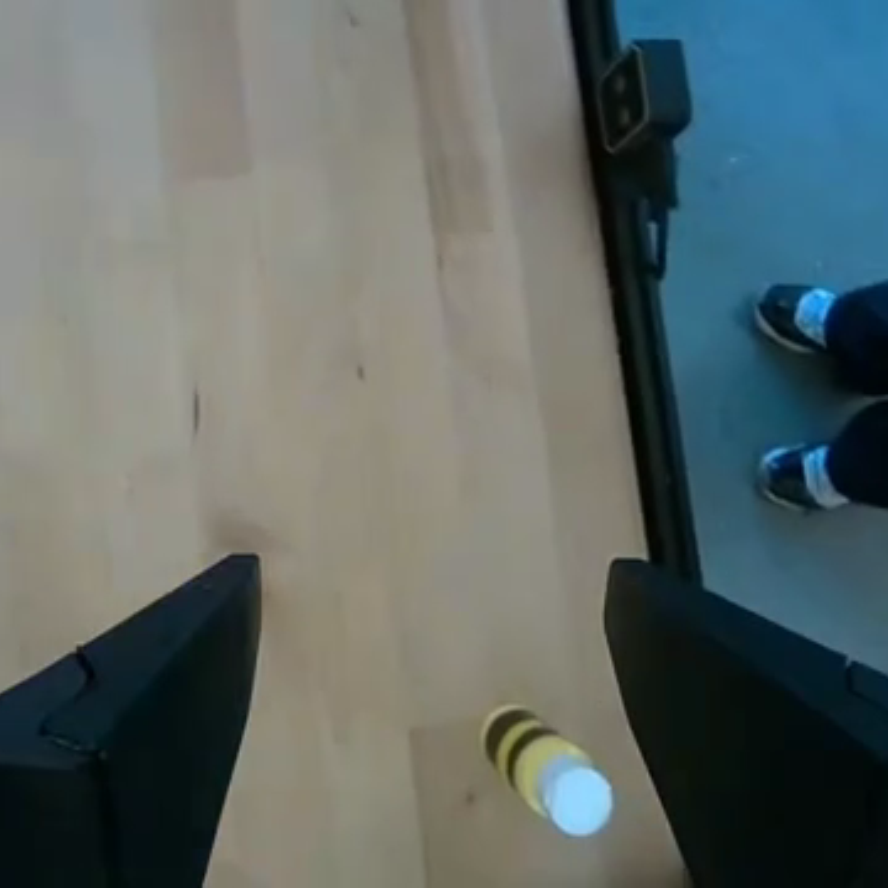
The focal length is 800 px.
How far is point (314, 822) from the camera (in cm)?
40.5
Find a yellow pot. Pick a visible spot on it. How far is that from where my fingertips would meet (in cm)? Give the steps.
Where the fingertips would meet: pixel (431, 592), depth ≈ 11.0 cm
Yellow pot: pixel (546, 770), depth ≈ 33.5 cm
Forward = object depth - fingertip depth = 33.5 - 11.0 = 22.5 cm
Right of the fingertips ≈ 6.9 cm
Down from the fingertips ≈ 11.5 cm
Total distance = √(forward² + right² + down²) = √(22.5² + 6.9² + 11.5²) = 26.2 cm
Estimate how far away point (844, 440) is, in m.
1.25
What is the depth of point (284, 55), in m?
0.44
